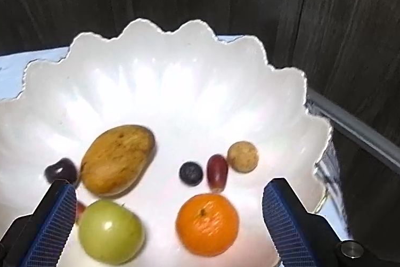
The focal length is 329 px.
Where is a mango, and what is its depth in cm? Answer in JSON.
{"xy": [118, 160], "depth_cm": 25.7}
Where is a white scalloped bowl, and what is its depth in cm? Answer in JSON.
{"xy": [164, 60], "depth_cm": 34.8}
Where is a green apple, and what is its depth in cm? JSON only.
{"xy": [110, 232], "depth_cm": 20.6}
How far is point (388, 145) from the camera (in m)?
0.349
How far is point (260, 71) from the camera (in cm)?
30.5
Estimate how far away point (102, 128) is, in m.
0.331
